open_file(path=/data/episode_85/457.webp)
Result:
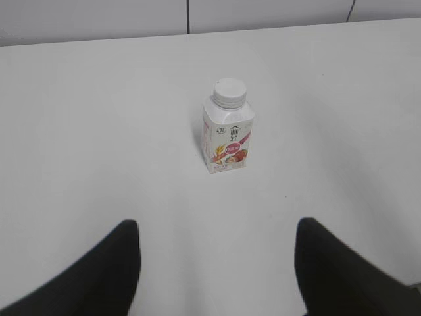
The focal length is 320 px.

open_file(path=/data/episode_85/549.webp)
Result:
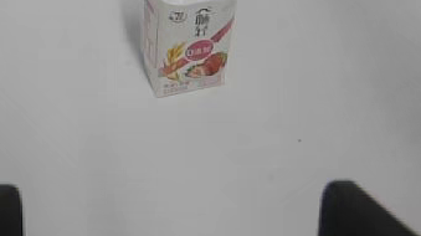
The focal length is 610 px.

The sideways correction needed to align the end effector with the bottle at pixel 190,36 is 1.5 centimeters right.
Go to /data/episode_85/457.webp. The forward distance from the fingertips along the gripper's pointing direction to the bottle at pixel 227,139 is 24.3 centimeters.
